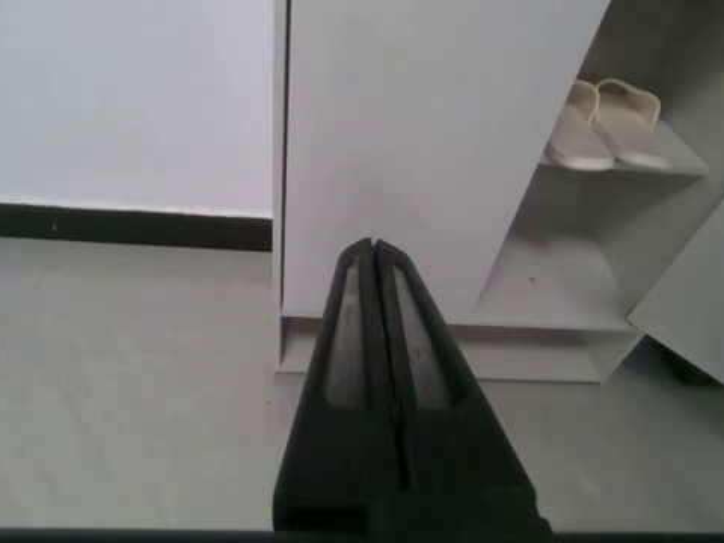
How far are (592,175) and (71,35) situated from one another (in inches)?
30.42

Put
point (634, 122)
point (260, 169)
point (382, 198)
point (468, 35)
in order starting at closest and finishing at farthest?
point (468, 35)
point (382, 198)
point (634, 122)
point (260, 169)

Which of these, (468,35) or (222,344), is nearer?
(468,35)

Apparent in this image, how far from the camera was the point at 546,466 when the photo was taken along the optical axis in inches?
26.76

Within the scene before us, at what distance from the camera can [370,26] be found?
1.248ft

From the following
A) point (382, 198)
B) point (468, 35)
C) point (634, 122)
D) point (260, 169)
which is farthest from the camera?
point (260, 169)

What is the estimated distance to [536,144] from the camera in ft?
1.535

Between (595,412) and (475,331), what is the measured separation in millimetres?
209

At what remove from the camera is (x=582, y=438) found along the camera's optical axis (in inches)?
28.24

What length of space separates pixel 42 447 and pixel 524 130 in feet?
2.159

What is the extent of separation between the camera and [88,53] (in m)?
0.630

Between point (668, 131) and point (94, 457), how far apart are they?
81.8 centimetres

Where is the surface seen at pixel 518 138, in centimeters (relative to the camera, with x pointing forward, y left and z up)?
(46.2, -14.2, 12.3)

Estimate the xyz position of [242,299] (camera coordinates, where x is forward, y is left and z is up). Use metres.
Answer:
(0.786, 0.196, -0.046)

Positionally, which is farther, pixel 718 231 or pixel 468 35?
pixel 718 231

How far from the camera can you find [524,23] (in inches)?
15.46

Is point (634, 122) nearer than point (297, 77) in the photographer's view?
No

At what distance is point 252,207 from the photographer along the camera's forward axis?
0.811 meters

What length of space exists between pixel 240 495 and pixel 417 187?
42.0 cm

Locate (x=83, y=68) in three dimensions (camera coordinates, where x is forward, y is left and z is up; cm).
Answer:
(64.0, 37.6, 27.4)

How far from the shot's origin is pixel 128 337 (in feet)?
2.323

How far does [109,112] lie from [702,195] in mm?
768

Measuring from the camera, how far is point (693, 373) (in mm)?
810
